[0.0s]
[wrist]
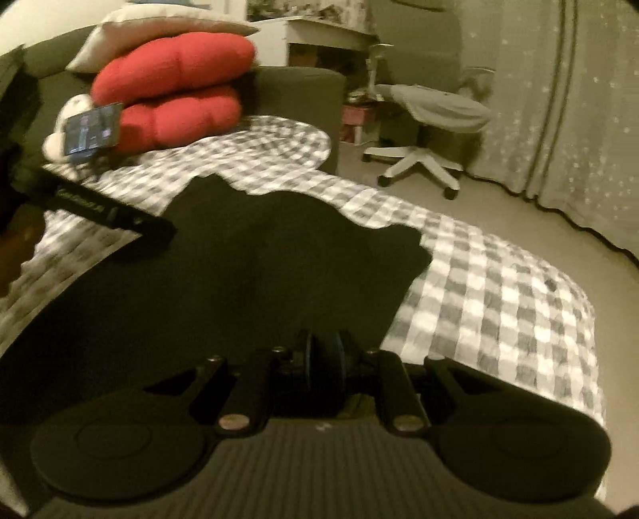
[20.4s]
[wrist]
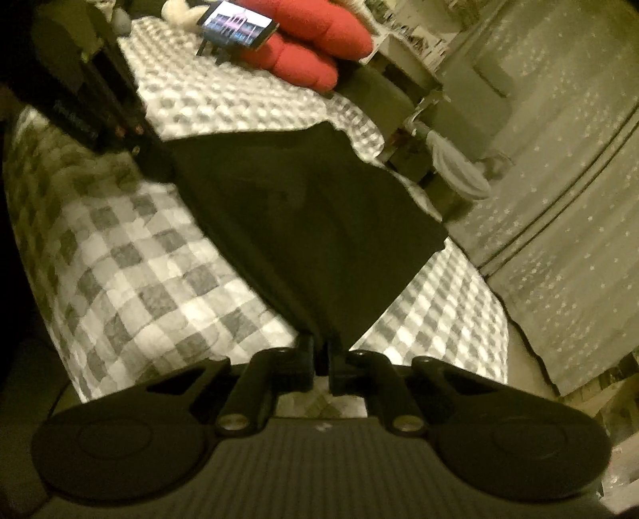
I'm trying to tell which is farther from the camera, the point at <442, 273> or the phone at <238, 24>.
the phone at <238, 24>
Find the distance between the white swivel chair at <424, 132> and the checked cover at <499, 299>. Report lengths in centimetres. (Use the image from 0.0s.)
139.6 cm
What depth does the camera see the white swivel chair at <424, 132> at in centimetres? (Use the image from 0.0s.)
134.6 cm
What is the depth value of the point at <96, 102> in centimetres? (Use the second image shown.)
9.6 cm
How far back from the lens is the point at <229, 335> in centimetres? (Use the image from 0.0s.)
15.4 cm
